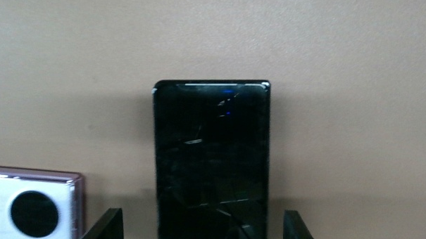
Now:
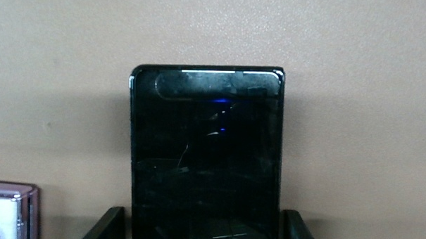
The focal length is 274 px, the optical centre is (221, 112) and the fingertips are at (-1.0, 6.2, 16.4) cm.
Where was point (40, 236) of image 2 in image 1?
[85, 212]
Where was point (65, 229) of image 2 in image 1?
[103, 206]
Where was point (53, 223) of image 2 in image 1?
[94, 201]
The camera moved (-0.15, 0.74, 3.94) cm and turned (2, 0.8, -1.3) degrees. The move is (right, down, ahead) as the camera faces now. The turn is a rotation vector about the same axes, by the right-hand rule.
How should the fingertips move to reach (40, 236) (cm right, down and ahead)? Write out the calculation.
Same point in image 1: (85, 212)
Lens distortion: small
Corrected for the turn = (85, 212) rotated by (-2, -0.8, 1.3) degrees = (76, 221)
Shift in x = 76 - 40 = 36 px
Pixels from centre = 76 - 221 = -145 px
Depth = (focal length * move right - pixels from centre * move ahead) / shift = (274 * (-0.15) - (-145) * 3.94) / 36 = (-41.1 - (-571.3)) / 36 = 530.2 / 36 = 14.7 cm
Right of the camera = (x - centre x) * depth / focal length = (40 - 221) * 14.7 / 274 = -9.7 cm
Down from the camera = (y - centre y) * depth / focal length = (236 - 112) * 14.7 / 274 = 6.7 cm
Offset = (right, down, depth) - fingertips = (-9.7, 6.7, 14.7) - (-1.0, 6.2, 16.4) = (-8.7, 0.5, -1.7) cm
Would closing now pinch that exact spot? no
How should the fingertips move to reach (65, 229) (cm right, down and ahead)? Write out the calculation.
Same point in image 1: (103, 206)
Lens distortion: small
Corrected for the turn = (103, 206) rotated by (-2, -0.8, 1.3) degrees = (95, 215)
Shift in x = 95 - 65 = 30 px
Pixels from centre = 95 - 221 = -126 px
Depth = (focal length * move right - pixels from centre * move ahead) / shift = (274 * (-0.15) - (-126) * 3.94) / 30 = (-41.1 - (-496.44)) / 30 = 455.34 / 30 = 15.2 cm
Right of the camera ≈ -8.8 cm
Down from the camera ≈ 6.6 cm
Offset = (right, down, depth) - fingertips = (-8.8, 6.6, 15.2) - (-1.0, 6.2, 16.4) = (-7.8, 0.4, -1.2) cm
Would closing now pinch that exact spot? no
